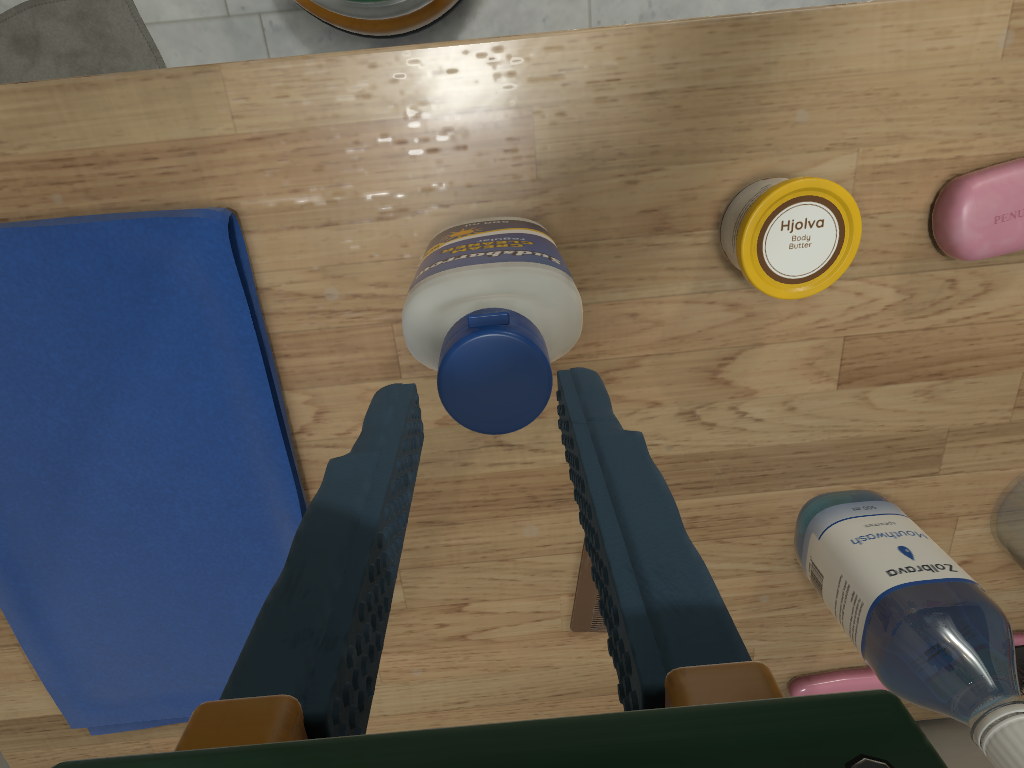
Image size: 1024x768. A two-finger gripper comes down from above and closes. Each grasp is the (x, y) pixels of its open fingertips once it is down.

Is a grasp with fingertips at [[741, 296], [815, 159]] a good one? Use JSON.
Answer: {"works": true}

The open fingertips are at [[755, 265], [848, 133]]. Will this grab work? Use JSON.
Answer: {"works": false, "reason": "finger_hits_object"}

